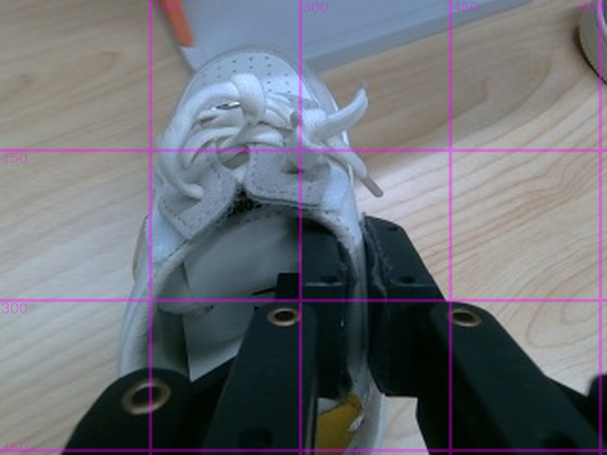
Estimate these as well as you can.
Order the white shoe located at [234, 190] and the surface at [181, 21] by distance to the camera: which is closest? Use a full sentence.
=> Measured from the camera, the closer of the white shoe located at [234, 190] and the surface at [181, 21] is the white shoe located at [234, 190].
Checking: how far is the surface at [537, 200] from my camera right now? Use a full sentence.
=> The surface at [537, 200] sits 20.9 centimeters from the camera.
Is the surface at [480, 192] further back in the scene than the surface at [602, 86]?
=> no
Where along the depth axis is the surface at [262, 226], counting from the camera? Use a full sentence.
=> The estimated depth of the surface at [262, 226] from the camera is 9.8 centimeters.
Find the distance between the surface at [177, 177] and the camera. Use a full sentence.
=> Relative to the camera, the surface at [177, 177] sits at a depth of 9.6 centimeters.
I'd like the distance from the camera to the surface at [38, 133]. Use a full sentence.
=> The surface at [38, 133] is at a depth of 19.5 centimeters.
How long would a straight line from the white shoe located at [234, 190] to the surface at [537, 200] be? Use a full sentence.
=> Taking depth into account, the white shoe located at [234, 190] and the surface at [537, 200] are 17.9 centimeters apart.
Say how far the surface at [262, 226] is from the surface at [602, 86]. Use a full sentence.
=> The 3D distance between the surface at [262, 226] and the surface at [602, 86] comes to 25.6 centimeters.
